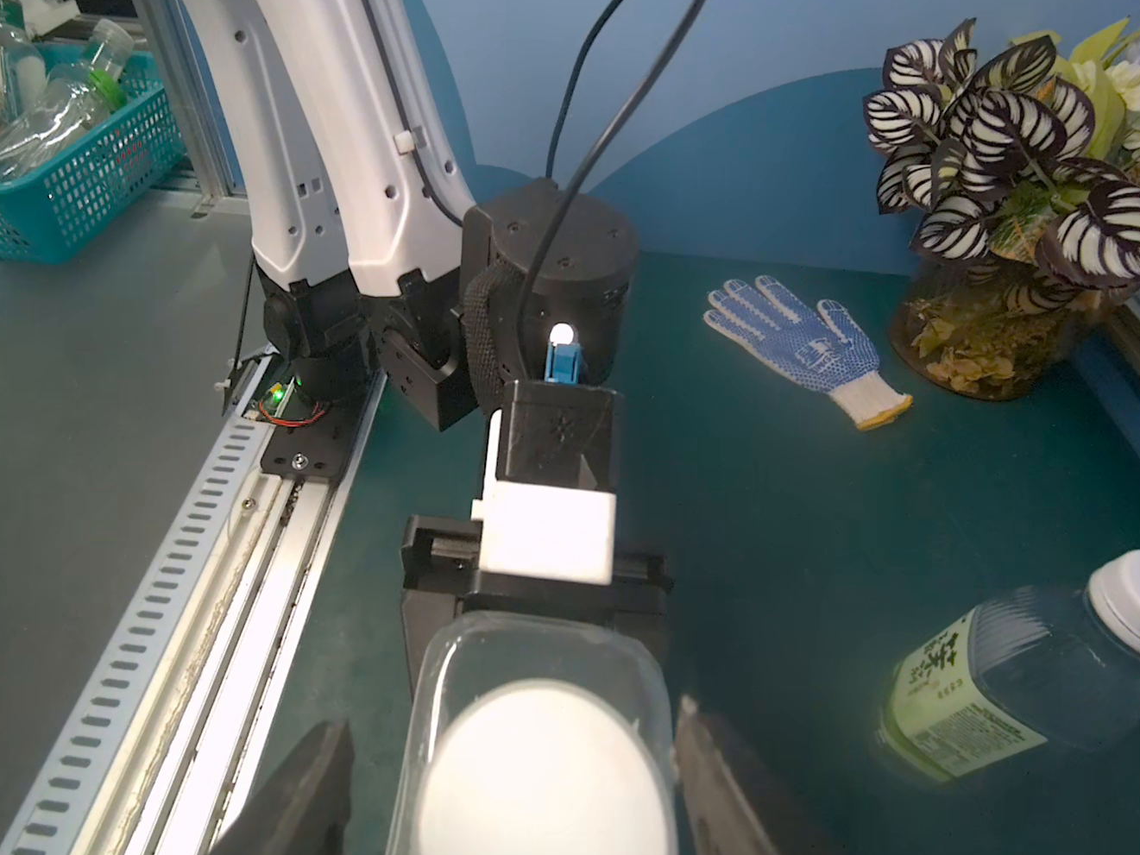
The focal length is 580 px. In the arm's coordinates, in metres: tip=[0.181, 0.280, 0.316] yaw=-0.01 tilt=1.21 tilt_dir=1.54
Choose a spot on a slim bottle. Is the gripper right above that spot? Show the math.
Slim bottle: at (1003, 693)
Going straight down, the gripper lands at: (536, 761)
Error right in the image: about 0.250 m
Error up in the image: about 0.080 m
Image right, in the arm's axes = (cos(yaw), sin(yaw)) = (cos(-0.01), sin(-0.01)) = (1.000, -0.010)
Image up, in the arm's axes = (-sin(yaw), cos(yaw)) = (0.010, 1.000)
Move = error right * image right + error up * image up = 0.250 * (1.000, -0.010) + 0.080 * (0.010, 1.000) = (0.251, 0.077) m
New position = tip + move = (0.181, 0.280) + (0.251, 0.077) = (0.432, 0.357) m
Distance to move = sqrt(0.251^2 + 0.077^2) = 0.263 m
Lined up (within 0.02 m)? 0.263 >= 0.02, so no
